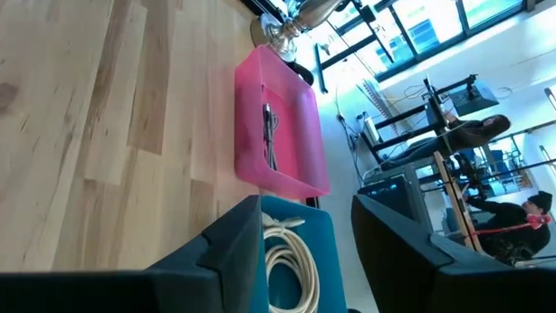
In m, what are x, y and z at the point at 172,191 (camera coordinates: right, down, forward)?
(-0.129, 0.043, 0.362)

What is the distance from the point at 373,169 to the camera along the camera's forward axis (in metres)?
3.565

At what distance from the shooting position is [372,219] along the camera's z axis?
0.086 meters

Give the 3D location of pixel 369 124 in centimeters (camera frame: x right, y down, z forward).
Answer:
(116.1, -41.0, 371.4)

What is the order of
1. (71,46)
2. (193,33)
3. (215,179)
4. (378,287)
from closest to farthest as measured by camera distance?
(378,287) → (71,46) → (215,179) → (193,33)

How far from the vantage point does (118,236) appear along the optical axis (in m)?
0.294

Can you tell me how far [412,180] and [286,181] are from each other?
283.7 centimetres

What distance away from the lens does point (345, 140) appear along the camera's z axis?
334.2 cm

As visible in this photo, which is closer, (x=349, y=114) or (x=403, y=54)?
(x=349, y=114)

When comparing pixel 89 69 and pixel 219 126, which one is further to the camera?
pixel 219 126

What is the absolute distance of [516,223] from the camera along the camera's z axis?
2.599 metres

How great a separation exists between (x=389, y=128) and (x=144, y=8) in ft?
12.780

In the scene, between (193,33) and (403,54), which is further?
(403,54)

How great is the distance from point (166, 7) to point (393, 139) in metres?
3.451

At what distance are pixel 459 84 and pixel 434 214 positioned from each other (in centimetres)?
142.5

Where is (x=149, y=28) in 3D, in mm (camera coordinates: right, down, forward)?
(-185, -185, 424)

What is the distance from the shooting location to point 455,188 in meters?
2.773

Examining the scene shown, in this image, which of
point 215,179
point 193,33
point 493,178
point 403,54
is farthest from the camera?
point 403,54

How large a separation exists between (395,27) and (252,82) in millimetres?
4487

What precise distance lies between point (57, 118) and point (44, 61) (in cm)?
6.3

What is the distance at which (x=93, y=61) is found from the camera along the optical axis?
33.8cm

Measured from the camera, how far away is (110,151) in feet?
1.044

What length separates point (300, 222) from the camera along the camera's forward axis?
479 millimetres
